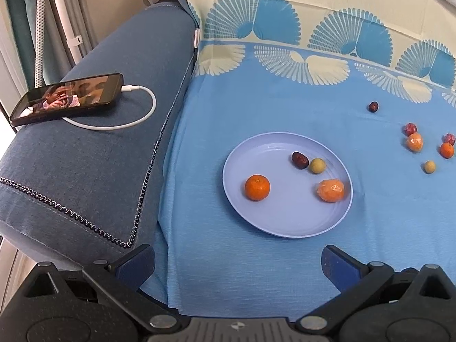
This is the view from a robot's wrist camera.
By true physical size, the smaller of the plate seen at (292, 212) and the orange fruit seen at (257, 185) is the orange fruit.
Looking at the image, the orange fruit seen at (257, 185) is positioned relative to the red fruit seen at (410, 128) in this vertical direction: down.
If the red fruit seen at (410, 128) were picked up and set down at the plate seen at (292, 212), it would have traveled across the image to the left.
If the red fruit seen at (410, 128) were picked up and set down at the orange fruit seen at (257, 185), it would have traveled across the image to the left.
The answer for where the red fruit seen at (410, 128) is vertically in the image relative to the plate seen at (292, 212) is up.
